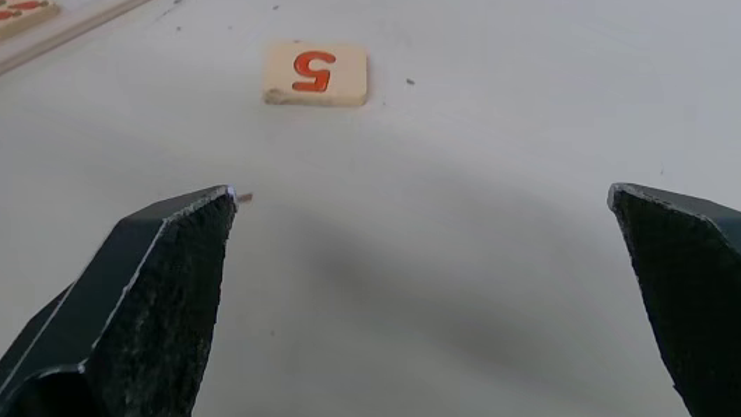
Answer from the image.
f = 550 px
Prompt: Would you mind estimating how wide the tile at pixel [325, 74] is?
(A) 1.7 cm
(B) 2.4 cm
(C) 3.4 cm
(D) 4.9 cm
Response: (C) 3.4 cm

Prompt: How far from the camera would you say the tile at pixel [325, 74] is?
(A) 29.5 cm
(B) 11.6 cm
(C) 18.5 cm
(D) 7.3 cm
Response: (C) 18.5 cm

